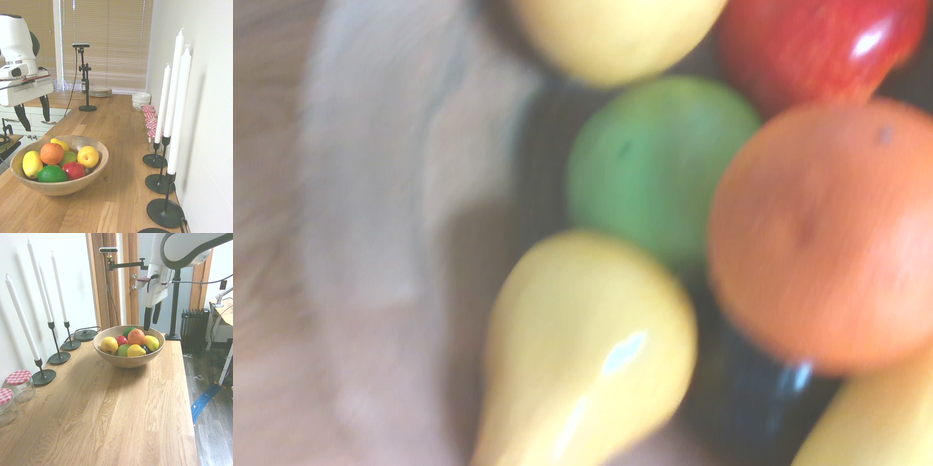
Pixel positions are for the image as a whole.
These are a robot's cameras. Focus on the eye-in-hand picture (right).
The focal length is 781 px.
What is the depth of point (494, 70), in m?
0.294
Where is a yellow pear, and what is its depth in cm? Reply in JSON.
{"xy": [587, 369], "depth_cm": 22.7}
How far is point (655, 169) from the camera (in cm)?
25.6
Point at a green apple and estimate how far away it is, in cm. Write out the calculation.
Pixel: (659, 168)
Opposite edges: (625, 237), (690, 76)
Span in pixels = √((690 − 625)² + (237 − 76)²) = 174 px
Actual span ≈ 6.2 cm
Depth = focal length × actual span ÷ span in pixels = 781 × 6.2 ÷ 174 = 27.8 cm
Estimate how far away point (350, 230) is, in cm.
26.9
